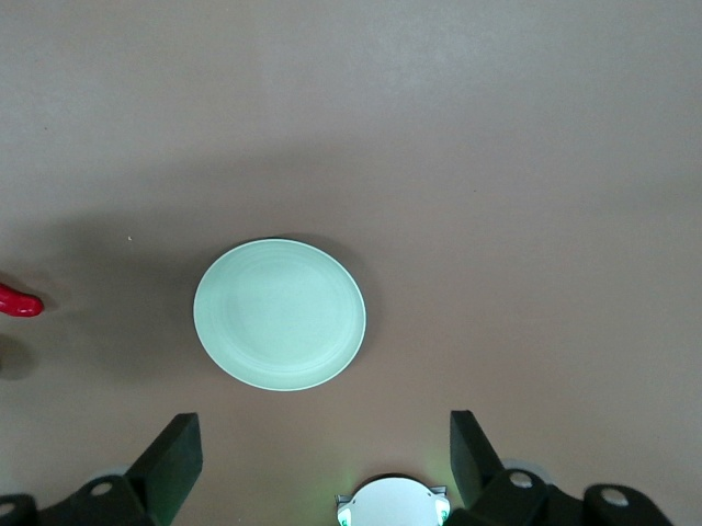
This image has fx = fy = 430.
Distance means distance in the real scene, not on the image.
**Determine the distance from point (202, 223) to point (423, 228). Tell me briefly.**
27.9 cm

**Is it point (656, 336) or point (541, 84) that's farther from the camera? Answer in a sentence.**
My answer is point (656, 336).

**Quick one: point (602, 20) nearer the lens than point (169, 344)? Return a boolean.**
true

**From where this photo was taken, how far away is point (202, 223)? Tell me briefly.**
Roughly 53.3 cm from the viewpoint.

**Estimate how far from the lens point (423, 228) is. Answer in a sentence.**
I'd say 53.7 cm.

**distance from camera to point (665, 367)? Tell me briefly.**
Roughly 61.6 cm from the viewpoint.

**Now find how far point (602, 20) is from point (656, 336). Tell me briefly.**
Approximately 42.6 cm.

